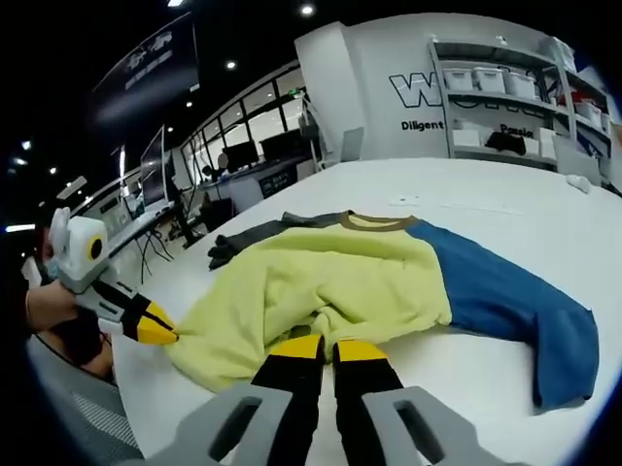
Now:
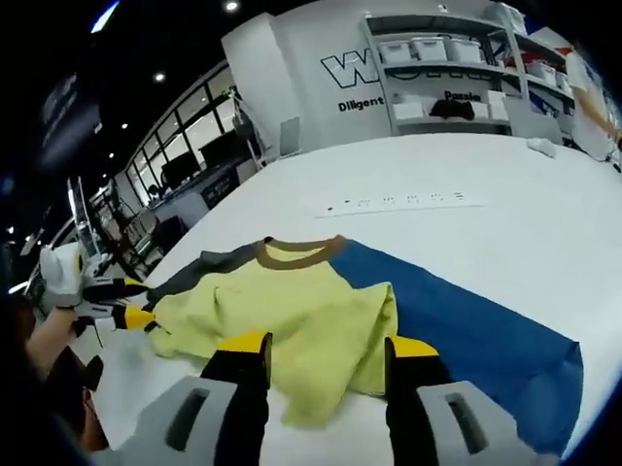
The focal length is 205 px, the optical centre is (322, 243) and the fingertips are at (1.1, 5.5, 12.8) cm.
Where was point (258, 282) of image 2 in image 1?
[343, 236]
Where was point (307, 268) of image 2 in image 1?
[386, 232]
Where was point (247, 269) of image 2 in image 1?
[332, 228]
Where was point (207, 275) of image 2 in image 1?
[292, 228]
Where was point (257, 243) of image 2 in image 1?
[339, 213]
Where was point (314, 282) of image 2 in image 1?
[393, 241]
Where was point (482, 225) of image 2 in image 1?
[520, 227]
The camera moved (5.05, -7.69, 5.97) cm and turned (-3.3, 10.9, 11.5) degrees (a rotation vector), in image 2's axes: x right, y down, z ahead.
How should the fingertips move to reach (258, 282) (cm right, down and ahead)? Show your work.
In image 1: (343, 236)
Lens distortion: small
Without the rotation = (343, 236) rotated by (3.3, -10.9, -11.5) degrees = (301, 224)
Shift in y = 224 - 282 = -58 px
Pixels from centre = 224 - 243 = -19 px
Depth = (focal length · move down - pixels from centre · move ahead) / shift = (205 · (-7.69) - (-19) · 5.97) / (-58) = (-1576.45 - (-113.43)) / (-58) = -1463.02 / (-58) = 25.2 cm
Right of the camera ≈ -8.3 cm
Down from the camera ≈ 5.0 cm
From the fingertips = (right, down, depth) - fingertips = (-8.3, 5.0, 25.2) - (1.1, 5.5, 12.8) = (-9.4, -0.5, 12.4) cm
Would the fingertips close on that exact spot? no
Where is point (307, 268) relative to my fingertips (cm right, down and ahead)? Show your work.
In image 1: (386, 232)
Lens distortion: small
Without the rotation = (386, 232) rotated by (3.3, -10.9, -11.5) degrees = (341, 212)
Shift in y = 212 - 268 = -56 px
Pixels from centre = 212 - 243 = -31 px
Depth = (focal length · move down - pixels from centre · move ahead) / shift = (205 · (-7.69) - (-31) · 5.97) / (-56) = (-1576.45 - (-185.07)) / (-56) = -1391.38 / (-56) = 24.8 cm
Right of the camera = (x - centre x) · depth / focal length = (307 - 322) · 24.8 / 205 = -1.8 cm
Down from the camera = (y - centre y) · depth / focal length = (268 - 243) · 24.8 / 205 = 3.0 cm
From the fingertips = (right, down, depth) - fingertips = (-1.8, 3.0, 24.8) - (1.1, 5.5, 12.8) = (-2.9, -2.5, 12.0) cm
Would the fingertips close on that exact spot? no
